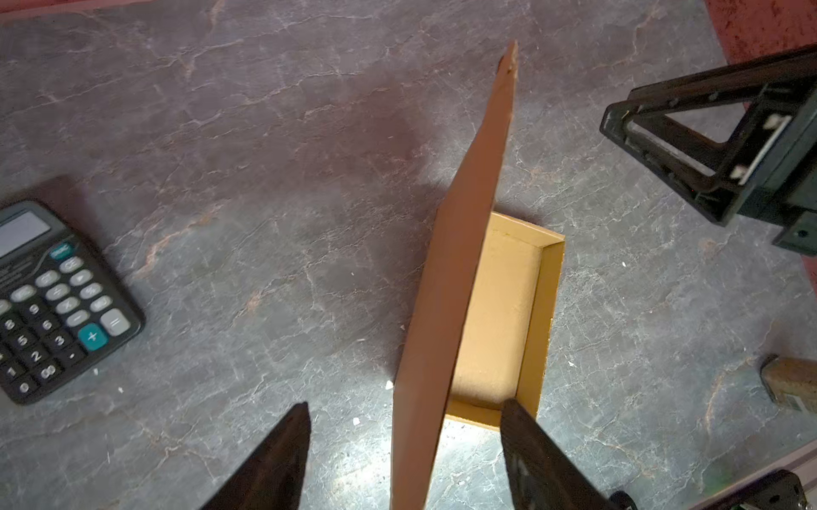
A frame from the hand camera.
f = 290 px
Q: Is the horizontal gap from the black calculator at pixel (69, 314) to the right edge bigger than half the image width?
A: Yes
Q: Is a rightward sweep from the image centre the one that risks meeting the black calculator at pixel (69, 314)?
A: No
